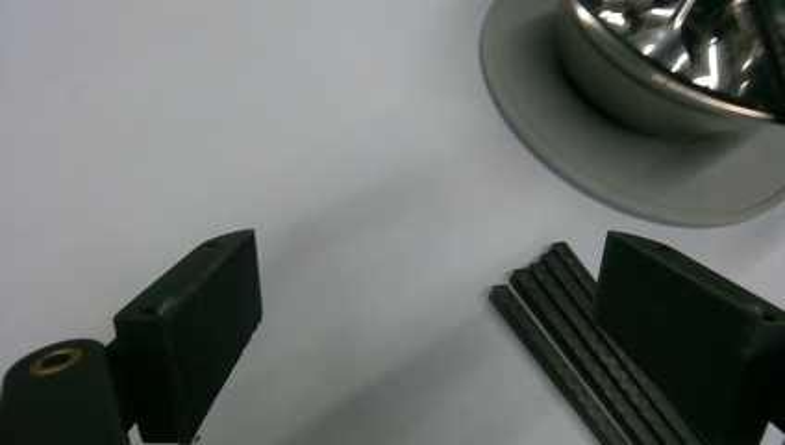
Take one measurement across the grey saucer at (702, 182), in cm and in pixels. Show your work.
True size ≈ 13.9 cm
Edge pixels: (481, 47), (769, 207)
Size in the image = √((769 − 481)² + (207 − 47)²) = 329 px
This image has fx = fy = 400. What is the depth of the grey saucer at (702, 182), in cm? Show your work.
Distance from the camera = focal length × true size / size in the image = 400 × 13.9 / 329 = 16.9 cm
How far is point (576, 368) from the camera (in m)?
0.13
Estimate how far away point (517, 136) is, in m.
0.17
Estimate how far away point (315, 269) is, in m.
0.14
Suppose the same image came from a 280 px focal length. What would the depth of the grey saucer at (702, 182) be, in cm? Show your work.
Distance from the camera = focal length × true size / size in the image = 280 × 13.9 / 329 = 11.8 cm
